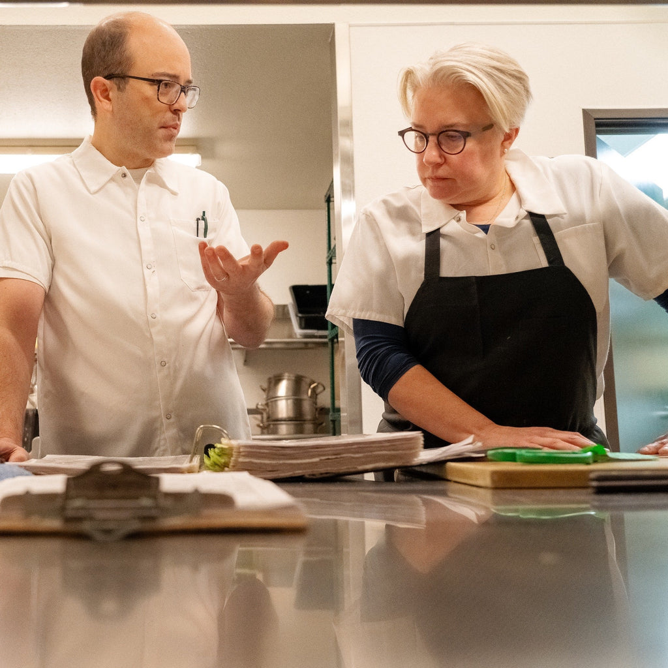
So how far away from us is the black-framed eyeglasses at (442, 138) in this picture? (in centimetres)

167 centimetres.

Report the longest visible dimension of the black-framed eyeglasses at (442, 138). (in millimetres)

130 millimetres.

